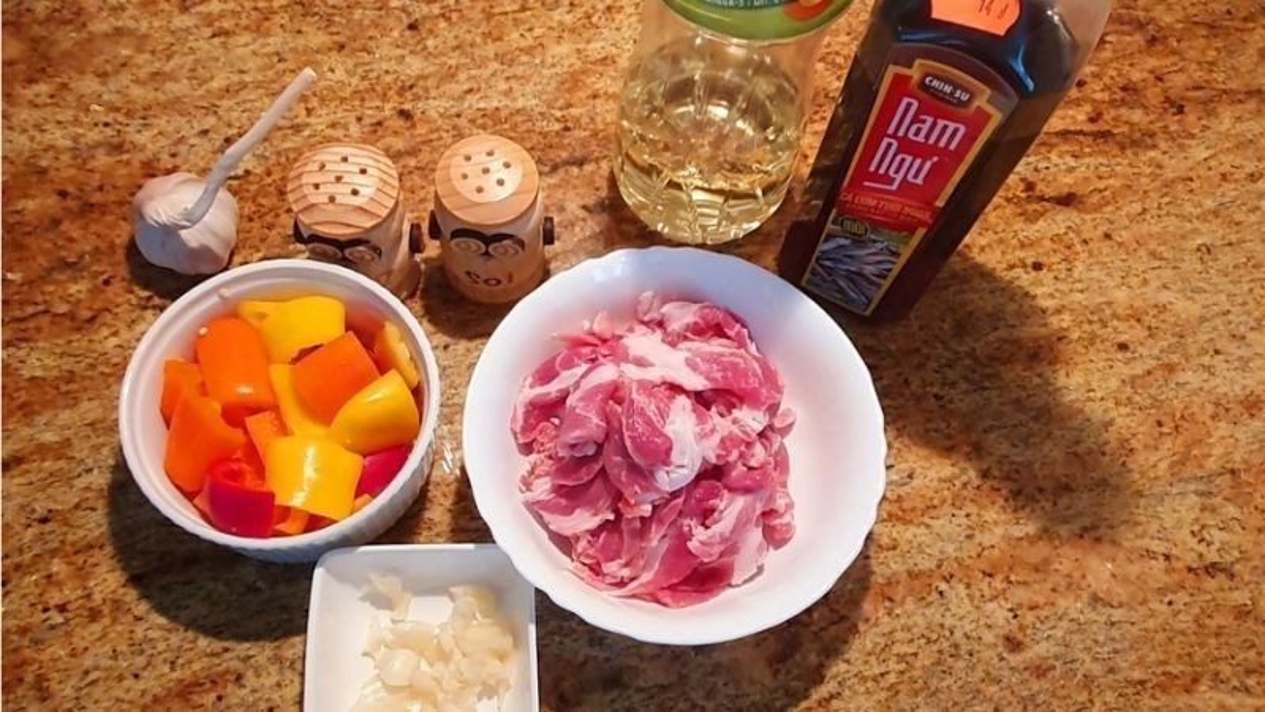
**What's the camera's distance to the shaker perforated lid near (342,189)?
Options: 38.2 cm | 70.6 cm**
70.6 cm

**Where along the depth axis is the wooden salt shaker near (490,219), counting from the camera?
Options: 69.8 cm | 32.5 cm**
69.8 cm

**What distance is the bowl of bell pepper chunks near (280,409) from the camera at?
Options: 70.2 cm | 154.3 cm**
70.2 cm

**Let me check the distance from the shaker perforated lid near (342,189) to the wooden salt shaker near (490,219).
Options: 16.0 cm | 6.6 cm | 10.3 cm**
6.6 cm

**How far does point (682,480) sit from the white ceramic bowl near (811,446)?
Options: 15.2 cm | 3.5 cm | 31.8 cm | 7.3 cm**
7.3 cm

